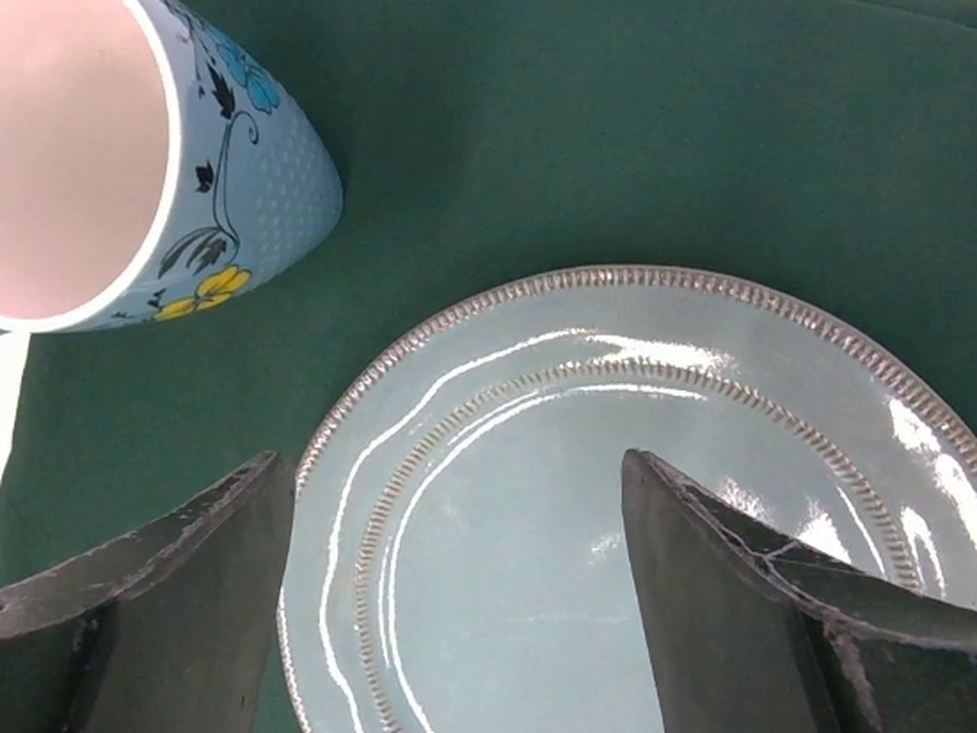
(1) If the gripper moved right, as seen from its wrist camera, would that carry it toward the mug?
Solution: No
(2) If a tool sits on the right side of the mug in the camera's view and pushes it sideways, will the mug move away from the gripper?
Solution: Yes
(3) If we cropped this photo down to only its right half, would the part of the green cloth at pixel x=928, y=158 still be in it?
Solution: Yes
